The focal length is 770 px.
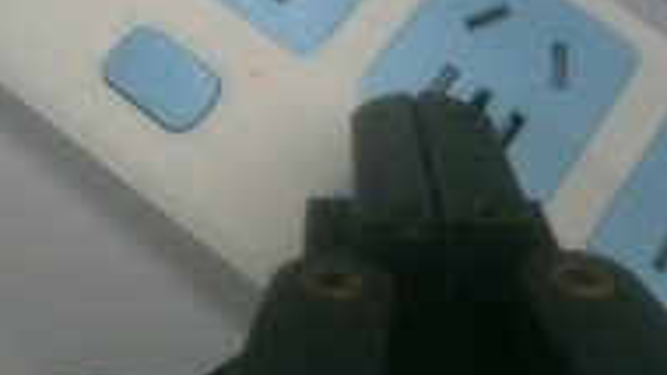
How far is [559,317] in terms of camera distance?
6.7 centimetres

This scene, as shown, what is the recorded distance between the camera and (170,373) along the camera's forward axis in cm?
14.0

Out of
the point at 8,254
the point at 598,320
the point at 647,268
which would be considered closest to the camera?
the point at 598,320

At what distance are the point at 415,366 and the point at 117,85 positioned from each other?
66 mm

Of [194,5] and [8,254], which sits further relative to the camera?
[8,254]

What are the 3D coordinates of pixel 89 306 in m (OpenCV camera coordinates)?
(-0.044, 0.021, 0.142)

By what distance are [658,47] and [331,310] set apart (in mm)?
82

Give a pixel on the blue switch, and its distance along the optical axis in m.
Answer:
(163, 82), 0.119 m

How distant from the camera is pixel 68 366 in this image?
14.0 cm

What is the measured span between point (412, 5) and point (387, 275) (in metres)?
0.062

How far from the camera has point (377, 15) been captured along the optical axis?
12.1cm

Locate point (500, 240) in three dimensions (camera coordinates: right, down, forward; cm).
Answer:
(1.7, 0.5, 7.7)

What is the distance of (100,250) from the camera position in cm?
14.4

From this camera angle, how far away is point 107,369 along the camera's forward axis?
0.140 meters

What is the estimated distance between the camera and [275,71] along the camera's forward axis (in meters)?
0.120

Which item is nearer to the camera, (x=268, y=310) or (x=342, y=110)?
(x=268, y=310)

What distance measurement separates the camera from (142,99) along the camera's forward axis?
0.390ft
